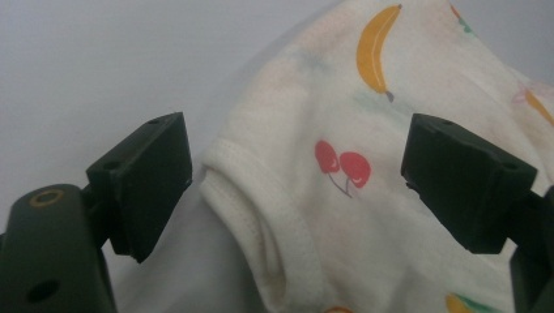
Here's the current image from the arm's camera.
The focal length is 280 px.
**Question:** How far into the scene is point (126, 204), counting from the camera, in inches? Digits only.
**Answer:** 2.7

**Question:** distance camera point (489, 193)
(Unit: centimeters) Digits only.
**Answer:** 7.0

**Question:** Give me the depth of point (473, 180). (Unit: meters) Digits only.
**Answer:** 0.074

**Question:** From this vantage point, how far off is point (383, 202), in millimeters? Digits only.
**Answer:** 111

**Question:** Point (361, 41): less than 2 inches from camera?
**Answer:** no

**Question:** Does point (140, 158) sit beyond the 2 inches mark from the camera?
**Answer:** yes

